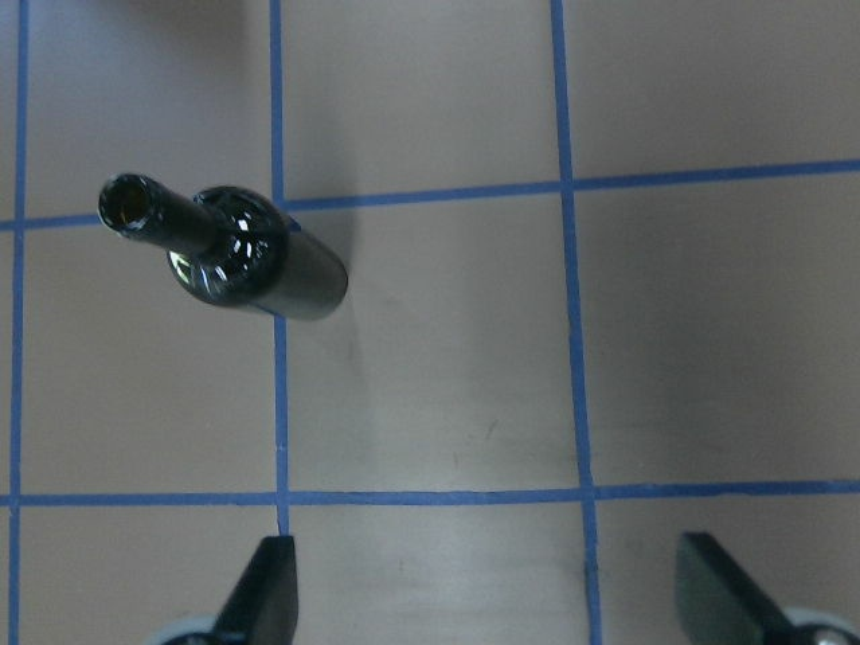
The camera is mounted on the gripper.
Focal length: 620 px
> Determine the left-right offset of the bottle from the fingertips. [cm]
Something like 12.0cm to the left.
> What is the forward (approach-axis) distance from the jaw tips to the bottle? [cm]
The bottle: 18.8cm.
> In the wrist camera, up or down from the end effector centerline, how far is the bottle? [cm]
The bottle is 7.8cm up.
